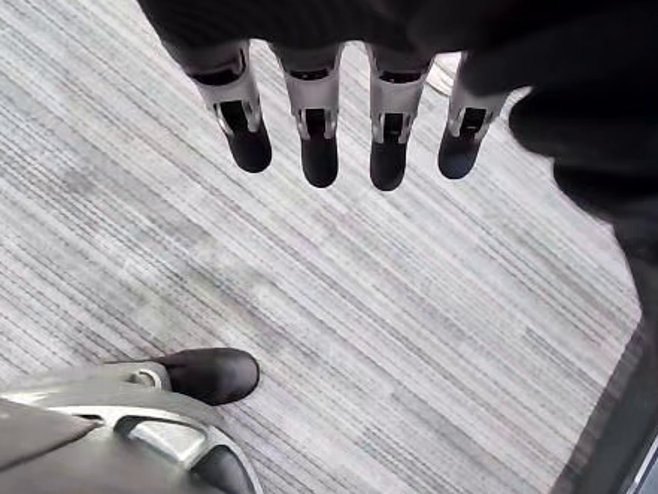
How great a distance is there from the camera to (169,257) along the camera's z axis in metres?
0.58

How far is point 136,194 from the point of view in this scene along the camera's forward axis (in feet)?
1.95

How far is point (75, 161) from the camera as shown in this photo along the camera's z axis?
594mm

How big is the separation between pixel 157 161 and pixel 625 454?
26.83 inches

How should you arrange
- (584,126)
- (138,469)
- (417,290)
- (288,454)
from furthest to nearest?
(417,290) → (288,454) → (138,469) → (584,126)

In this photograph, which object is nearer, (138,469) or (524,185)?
(138,469)

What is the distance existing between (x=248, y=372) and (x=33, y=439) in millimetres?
401

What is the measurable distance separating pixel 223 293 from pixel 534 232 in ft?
1.47

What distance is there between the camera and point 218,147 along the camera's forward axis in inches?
24.43

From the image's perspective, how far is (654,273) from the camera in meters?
0.07

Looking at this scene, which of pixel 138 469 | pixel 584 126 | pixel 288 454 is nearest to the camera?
pixel 584 126

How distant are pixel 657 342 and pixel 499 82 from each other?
5.6cm

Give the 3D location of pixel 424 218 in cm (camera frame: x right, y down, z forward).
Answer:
(13.5, -4.0, 63.4)

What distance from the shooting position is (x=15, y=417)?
0.17 meters

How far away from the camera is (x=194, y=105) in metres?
0.63

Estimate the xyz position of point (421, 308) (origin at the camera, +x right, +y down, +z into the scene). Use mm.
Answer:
(127, 83, 605)

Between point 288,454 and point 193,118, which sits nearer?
point 288,454

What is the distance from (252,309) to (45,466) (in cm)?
44.0

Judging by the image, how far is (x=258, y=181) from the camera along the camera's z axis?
24.28 inches

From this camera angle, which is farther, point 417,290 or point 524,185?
point 524,185

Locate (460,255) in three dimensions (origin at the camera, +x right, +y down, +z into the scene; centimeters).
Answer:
(18.6, 1.2, 62.9)

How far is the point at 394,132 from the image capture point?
16.1 cm

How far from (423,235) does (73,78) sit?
48.2 centimetres
